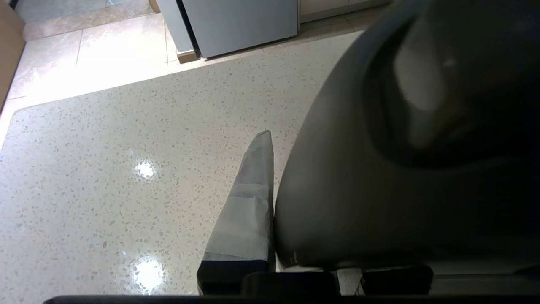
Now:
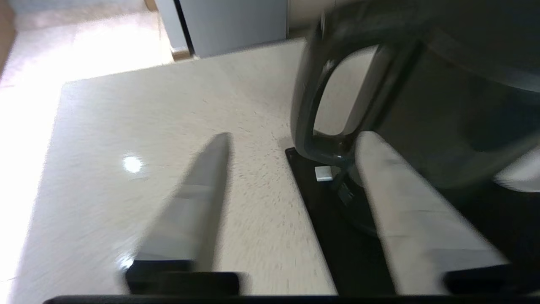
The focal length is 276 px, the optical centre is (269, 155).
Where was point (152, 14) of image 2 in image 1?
[158, 15]
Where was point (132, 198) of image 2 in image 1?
[95, 265]
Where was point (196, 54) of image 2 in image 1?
[203, 55]
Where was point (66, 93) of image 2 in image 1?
[29, 122]
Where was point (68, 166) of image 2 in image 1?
[22, 220]
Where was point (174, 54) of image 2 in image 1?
[179, 56]
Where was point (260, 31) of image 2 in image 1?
[268, 29]
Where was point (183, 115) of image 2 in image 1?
[165, 148]
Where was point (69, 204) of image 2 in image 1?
[16, 274]
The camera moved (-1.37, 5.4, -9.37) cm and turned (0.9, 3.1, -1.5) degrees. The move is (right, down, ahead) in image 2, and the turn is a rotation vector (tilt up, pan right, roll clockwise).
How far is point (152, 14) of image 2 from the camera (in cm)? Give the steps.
Match in image 1: (158, 15)
Lens distortion: small
Corrected for the turn = (158, 15) rotated by (-0.9, -3.1, 1.5) degrees = (145, 14)
Shift in x = 145 - 152 = -7 px, too small to triangulate
Depth by eye ≈ 208.2 cm
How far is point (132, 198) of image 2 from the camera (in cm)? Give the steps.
Match in image 1: (95, 265)
Lens distortion: small
Corrected for the turn = (95, 265) rotated by (-0.9, -3.1, 1.5) degrees = (69, 269)
Shift in y = 269 - 198 = 71 px
Pixels from centre = 269 - 155 = 114 px
Depth = (focal length · move down - pixels from centre · move ahead) / shift = (276 · 5.4 - 114 · (-9.37)) / 71 = (1490.4 - (-1068.18)) / 71 = 2558.58 / 71 = 36.0 cm
